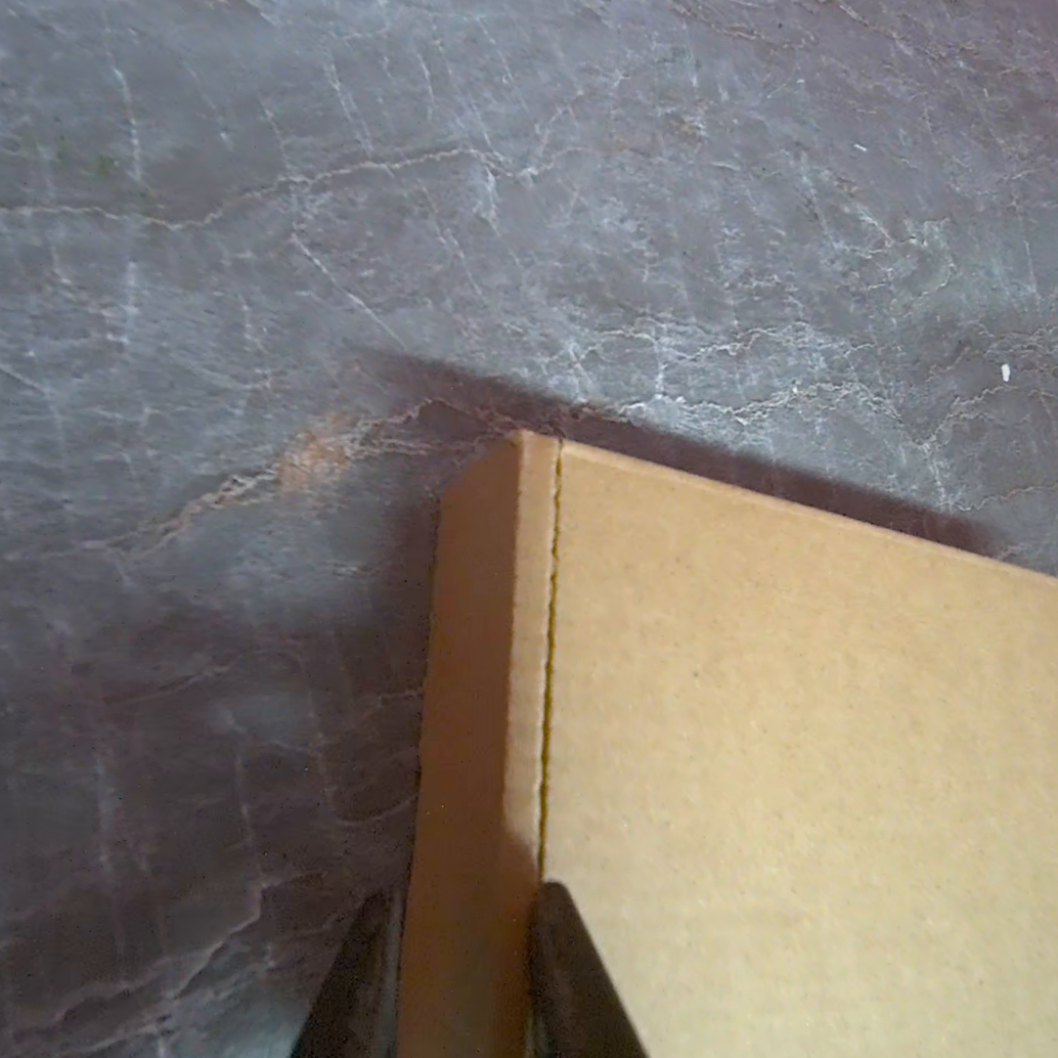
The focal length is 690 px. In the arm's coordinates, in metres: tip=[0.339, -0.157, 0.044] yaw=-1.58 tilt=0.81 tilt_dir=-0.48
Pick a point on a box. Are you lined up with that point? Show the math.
Box: at (830, 744)
Going straight down, the gripper lands at: (458, 932)
Gap right in the image ≈ 0.073 m
Gap up in the image ≈ 0.022 m
Image right, in the arm's axes = (cos(yaw), sin(yaw)) = (cos(-1.58), sin(-1.58)) = (-0.009, -1.000)
Image up, in the arm's axes = (-sin(yaw), cos(yaw)) = (1.000, -0.009)
Move = gap right * image right + gap up * image up = 0.073 * (-0.009, -1.000) + 0.022 * (1.000, -0.009) = (0.021, -0.073) m
Goal = tip + move = (0.339, -0.157) + (0.021, -0.073) = (0.360, -0.230) m
Length of the move = sqrt(0.021^2 + (-0.073)^2) = 0.076 m
Lined up (within 0.02 m)? 0.076 >= 0.02, so no
